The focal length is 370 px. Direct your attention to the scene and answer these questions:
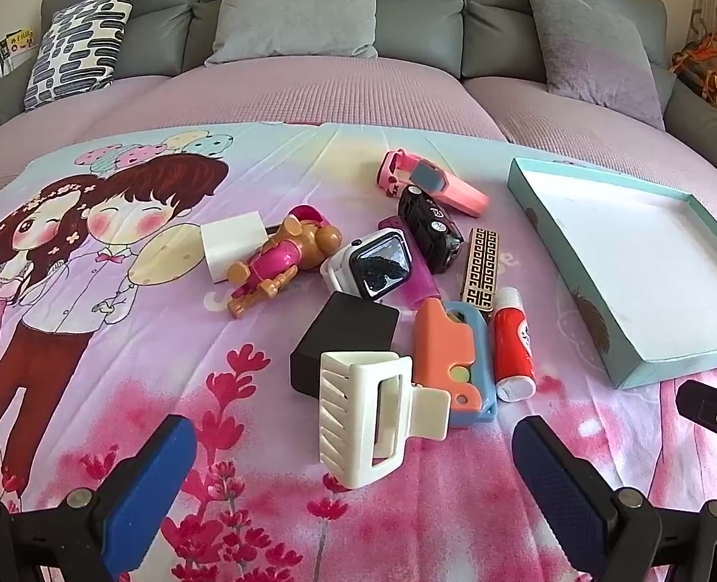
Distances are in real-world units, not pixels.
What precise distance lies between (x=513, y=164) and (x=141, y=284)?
327mm

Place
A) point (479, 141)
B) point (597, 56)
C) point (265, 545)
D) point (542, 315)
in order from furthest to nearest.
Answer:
1. point (597, 56)
2. point (479, 141)
3. point (542, 315)
4. point (265, 545)

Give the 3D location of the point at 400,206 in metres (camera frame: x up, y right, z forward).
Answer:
(0.065, 0.032, 0.283)

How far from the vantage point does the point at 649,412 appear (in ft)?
0.56

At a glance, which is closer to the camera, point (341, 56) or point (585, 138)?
point (585, 138)

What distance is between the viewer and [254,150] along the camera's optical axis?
0.36 metres

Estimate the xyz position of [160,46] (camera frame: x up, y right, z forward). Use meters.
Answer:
(0.738, -0.578, 0.816)

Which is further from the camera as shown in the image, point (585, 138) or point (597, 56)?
point (597, 56)

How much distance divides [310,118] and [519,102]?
0.45 m

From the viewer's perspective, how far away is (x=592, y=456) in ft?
0.50

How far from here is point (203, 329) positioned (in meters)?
0.20

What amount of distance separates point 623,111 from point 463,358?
3.194 ft

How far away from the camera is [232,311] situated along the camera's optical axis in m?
0.21

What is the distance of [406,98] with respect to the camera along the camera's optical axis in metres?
0.53

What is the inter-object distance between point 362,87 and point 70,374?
1.878ft

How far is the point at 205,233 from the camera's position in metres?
0.23

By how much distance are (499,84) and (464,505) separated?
908 millimetres

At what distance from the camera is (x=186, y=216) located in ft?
0.91

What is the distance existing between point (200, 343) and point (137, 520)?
0.455 feet

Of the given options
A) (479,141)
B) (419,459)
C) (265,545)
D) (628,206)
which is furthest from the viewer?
(479,141)

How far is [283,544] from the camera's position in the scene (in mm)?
123

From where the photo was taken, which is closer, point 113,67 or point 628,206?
point 628,206

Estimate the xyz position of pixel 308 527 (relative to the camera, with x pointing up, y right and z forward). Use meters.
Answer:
(-0.097, -0.021, 0.130)
